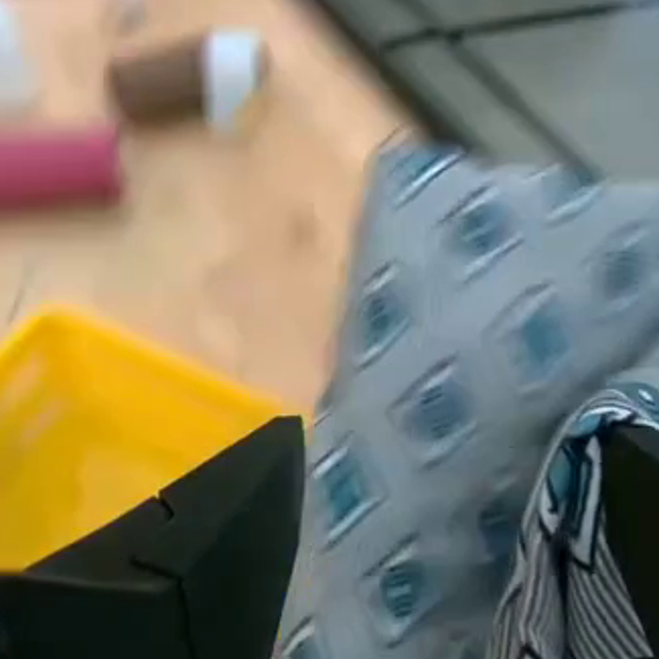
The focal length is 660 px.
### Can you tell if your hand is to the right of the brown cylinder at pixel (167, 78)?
Yes

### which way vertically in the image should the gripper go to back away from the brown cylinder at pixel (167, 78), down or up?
down

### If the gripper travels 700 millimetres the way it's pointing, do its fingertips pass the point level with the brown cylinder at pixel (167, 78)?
Yes

